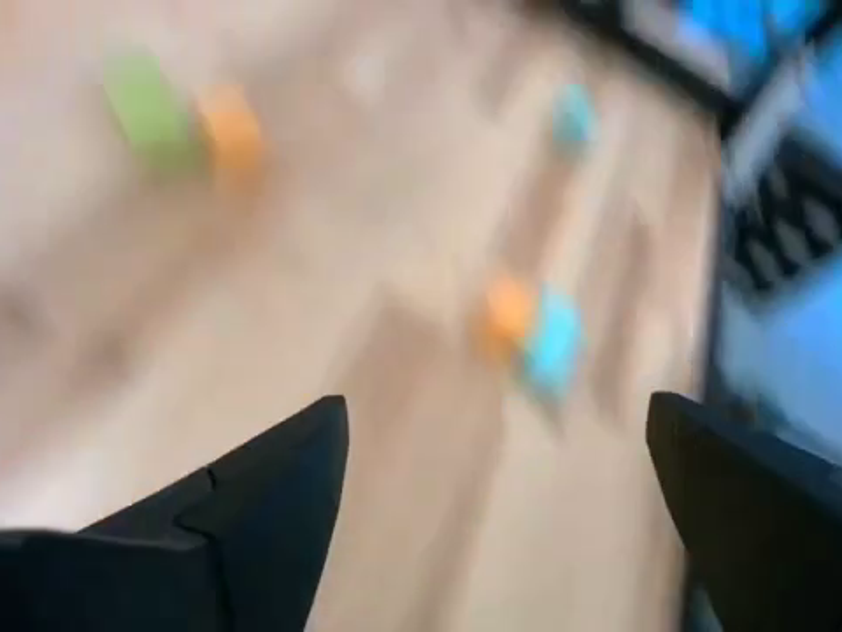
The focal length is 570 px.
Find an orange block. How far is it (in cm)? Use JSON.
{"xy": [232, 129], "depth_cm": 33.6}
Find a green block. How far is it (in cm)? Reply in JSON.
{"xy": [156, 123], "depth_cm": 32.0}
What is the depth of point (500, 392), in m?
0.35
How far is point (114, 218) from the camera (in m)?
0.31
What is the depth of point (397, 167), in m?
0.42
